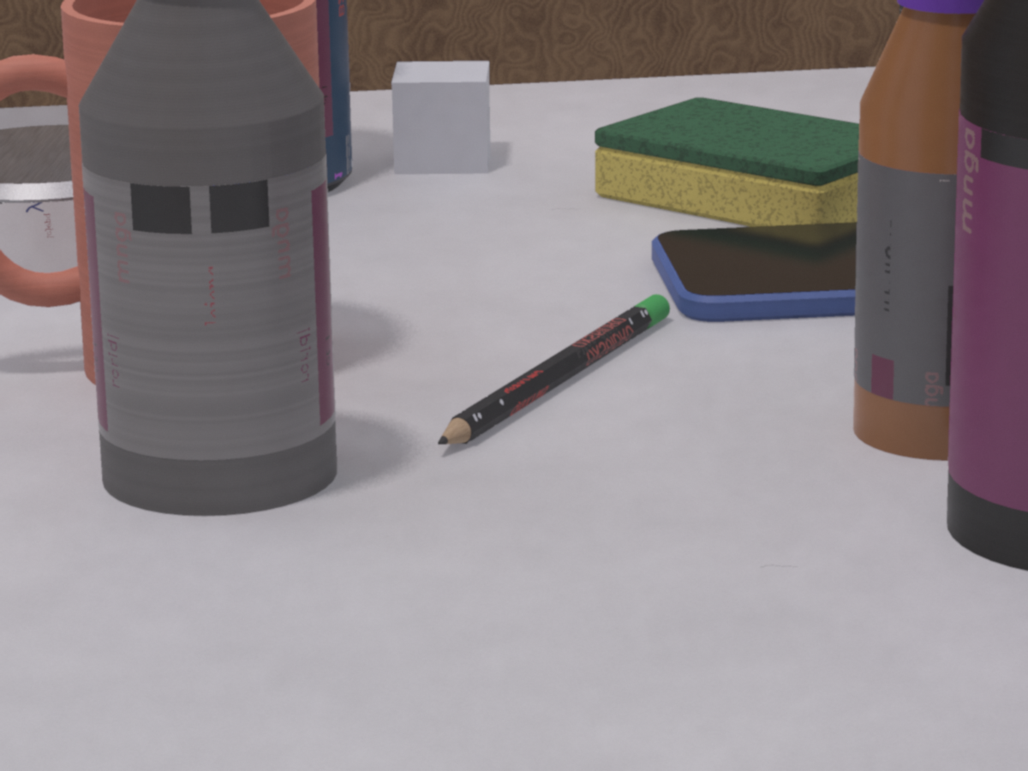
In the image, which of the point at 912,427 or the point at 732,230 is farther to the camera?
the point at 732,230

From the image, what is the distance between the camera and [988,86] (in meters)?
0.698

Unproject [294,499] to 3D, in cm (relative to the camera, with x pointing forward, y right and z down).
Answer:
(77.4, -5.6, 2.9)

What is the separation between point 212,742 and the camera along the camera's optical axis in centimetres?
64.1

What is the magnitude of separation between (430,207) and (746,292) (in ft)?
0.541

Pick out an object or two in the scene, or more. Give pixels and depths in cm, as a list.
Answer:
- block [441,117]: 107.8 cm
- sponge [732,164]: 100.8 cm

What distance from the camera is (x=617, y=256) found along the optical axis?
98.1cm

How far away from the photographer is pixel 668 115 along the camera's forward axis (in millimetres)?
1060

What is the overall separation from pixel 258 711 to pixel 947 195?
235 mm

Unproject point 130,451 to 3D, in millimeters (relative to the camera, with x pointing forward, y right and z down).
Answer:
(768, -97, 17)

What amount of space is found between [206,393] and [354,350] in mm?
140

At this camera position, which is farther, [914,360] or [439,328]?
[439,328]

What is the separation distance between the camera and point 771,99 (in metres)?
1.184

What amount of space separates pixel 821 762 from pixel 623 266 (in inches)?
14.30

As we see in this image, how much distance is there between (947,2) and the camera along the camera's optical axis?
0.767 m

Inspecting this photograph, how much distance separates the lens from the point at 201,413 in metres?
0.757

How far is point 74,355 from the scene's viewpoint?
35.15 inches

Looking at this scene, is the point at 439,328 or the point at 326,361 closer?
the point at 326,361
